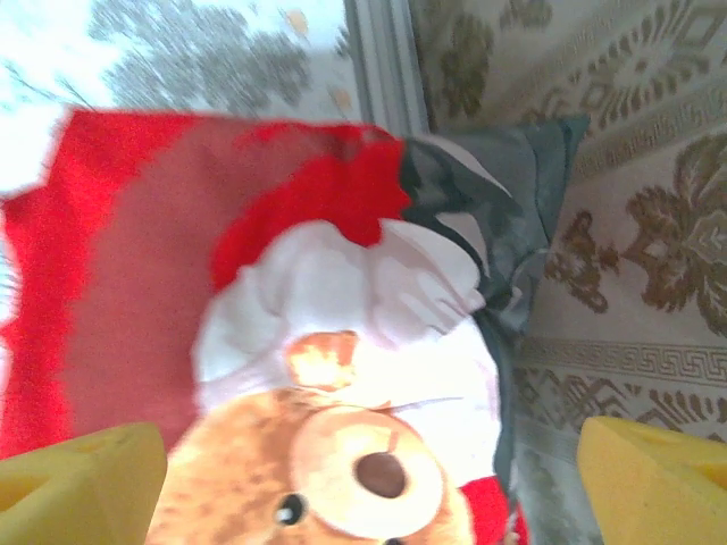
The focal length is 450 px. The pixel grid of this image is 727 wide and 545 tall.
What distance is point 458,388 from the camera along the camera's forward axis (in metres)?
0.156

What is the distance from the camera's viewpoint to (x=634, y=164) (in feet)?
0.550

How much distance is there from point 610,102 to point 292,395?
0.540ft

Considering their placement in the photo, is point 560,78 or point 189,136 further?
point 560,78

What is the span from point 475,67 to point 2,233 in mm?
246

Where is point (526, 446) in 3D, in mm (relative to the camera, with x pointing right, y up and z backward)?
(94, -103, -260)

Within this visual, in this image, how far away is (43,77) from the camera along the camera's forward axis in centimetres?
24.6

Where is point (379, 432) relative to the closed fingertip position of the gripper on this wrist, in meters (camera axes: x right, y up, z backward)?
(0.003, -0.020, -0.061)

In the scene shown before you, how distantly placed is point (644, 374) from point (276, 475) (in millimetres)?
147

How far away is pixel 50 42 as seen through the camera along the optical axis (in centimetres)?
24.9

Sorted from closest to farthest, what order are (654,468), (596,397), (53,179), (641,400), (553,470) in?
(654,468), (53,179), (641,400), (596,397), (553,470)

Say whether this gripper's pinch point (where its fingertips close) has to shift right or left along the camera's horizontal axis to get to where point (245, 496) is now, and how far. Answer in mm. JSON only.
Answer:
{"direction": "left", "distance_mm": 40}

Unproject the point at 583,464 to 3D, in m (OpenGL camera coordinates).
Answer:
(0.046, -0.041, -0.094)

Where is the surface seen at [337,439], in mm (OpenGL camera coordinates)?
(-10, -57, -151)

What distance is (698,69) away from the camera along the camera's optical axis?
5.51 inches

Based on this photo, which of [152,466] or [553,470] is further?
[553,470]

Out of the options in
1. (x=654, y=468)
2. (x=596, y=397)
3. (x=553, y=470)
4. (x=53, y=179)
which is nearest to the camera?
(x=654, y=468)

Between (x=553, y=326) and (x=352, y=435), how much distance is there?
0.128 meters

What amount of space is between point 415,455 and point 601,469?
78mm

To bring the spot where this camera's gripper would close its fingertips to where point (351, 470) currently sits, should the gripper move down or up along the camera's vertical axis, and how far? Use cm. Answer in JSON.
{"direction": "down", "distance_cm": 3.2}

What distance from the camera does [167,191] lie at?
0.497 feet

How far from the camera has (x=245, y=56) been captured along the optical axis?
276mm

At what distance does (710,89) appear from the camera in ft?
0.451

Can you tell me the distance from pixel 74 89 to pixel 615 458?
30.4 cm

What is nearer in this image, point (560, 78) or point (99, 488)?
point (99, 488)

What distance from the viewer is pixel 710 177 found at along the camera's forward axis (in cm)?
14.3

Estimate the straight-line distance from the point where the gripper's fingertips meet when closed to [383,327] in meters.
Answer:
0.060
